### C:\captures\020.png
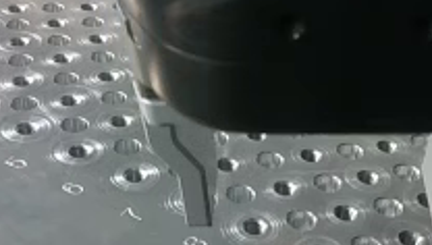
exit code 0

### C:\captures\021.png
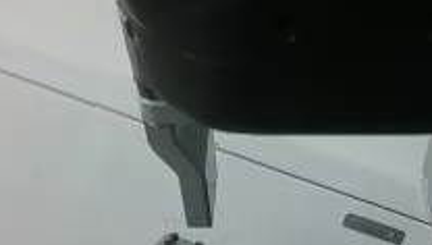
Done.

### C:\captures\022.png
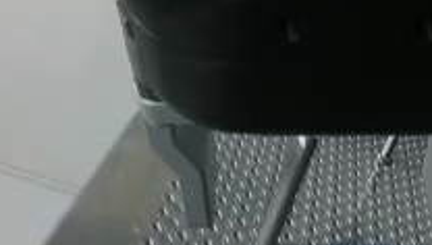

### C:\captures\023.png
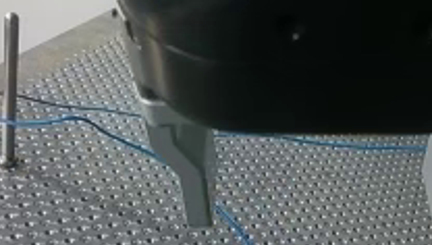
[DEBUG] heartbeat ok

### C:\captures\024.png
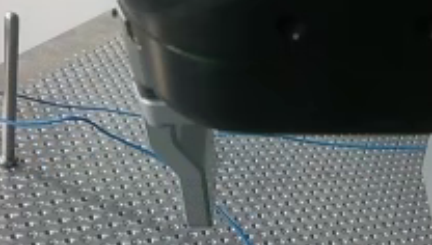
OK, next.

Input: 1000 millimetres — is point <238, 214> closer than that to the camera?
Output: Yes.
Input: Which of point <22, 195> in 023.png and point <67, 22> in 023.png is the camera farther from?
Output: Point <67, 22> in 023.png.
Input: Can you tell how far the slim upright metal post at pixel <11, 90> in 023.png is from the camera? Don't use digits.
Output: Six hundred thirteen millimetres.
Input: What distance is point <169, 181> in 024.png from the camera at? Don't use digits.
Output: Six hundred eighty-two millimetres.
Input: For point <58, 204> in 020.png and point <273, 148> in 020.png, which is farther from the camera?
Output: Point <273, 148> in 020.png.
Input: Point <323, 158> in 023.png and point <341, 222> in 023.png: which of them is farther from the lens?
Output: Point <323, 158> in 023.png.
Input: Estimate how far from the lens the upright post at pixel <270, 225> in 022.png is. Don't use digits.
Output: Three hundred thirty-six millimetres.
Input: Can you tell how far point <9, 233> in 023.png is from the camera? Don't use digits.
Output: Five hundred sixty-seven millimetres.
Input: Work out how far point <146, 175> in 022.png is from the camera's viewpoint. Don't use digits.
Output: Five hundred twenty-two millimetres.
